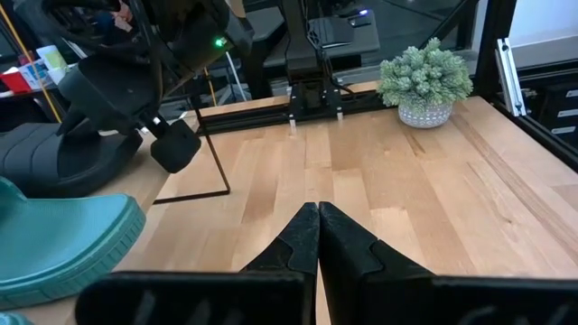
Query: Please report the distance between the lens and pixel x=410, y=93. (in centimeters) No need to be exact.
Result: Maybe 50 cm.
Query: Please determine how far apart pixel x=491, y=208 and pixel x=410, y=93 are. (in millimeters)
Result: Just about 227 mm.
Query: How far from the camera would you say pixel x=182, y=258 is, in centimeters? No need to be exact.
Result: Somewhere near 40 cm.
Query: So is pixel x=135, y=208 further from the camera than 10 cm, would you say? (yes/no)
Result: Yes
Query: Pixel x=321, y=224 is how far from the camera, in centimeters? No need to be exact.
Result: 9 cm, roughly.
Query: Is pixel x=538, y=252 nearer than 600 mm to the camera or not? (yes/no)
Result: Yes
